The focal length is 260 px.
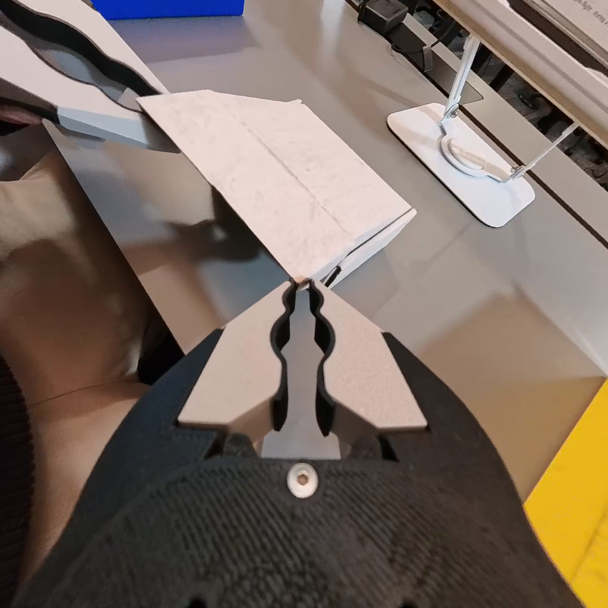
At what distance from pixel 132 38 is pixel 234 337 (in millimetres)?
419

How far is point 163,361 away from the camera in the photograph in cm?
30.7

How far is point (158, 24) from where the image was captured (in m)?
0.320

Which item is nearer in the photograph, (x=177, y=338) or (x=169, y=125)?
(x=169, y=125)

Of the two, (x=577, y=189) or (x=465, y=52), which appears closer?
(x=465, y=52)

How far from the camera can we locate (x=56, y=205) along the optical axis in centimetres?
25.7

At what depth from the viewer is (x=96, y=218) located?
0.262 meters

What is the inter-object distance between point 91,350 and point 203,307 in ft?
0.416

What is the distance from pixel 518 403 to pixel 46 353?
1.377 feet

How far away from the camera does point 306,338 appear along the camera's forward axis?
8.22 inches

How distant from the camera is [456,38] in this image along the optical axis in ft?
6.365

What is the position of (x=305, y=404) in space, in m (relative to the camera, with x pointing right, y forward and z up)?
(0.001, 0.188, -0.074)

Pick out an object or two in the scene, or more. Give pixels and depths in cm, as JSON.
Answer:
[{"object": "blue bin", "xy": [171, 8], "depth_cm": 32.2}, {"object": "mailer box", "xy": [279, 184], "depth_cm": 16.0}]

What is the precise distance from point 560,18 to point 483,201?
6.80 inches

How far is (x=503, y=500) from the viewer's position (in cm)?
5.1

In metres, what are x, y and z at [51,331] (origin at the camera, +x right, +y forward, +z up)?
(-0.218, 0.220, -0.023)

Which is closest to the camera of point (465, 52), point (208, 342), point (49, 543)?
point (208, 342)

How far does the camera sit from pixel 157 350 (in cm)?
30.6
